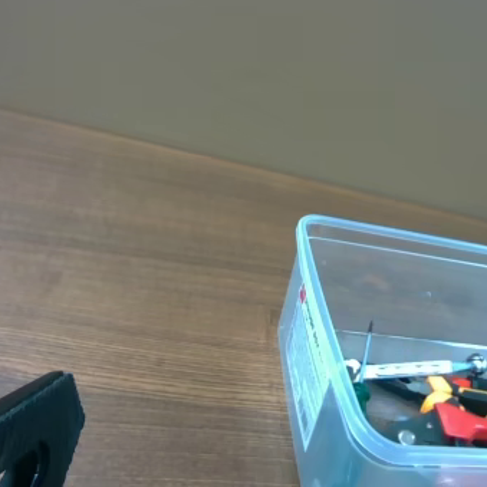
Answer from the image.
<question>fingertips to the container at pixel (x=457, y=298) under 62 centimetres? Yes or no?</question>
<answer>Yes</answer>
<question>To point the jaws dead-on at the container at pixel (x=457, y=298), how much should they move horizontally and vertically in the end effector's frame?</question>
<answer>12.6 centimetres to the right, then 14.6 centimetres down</answer>
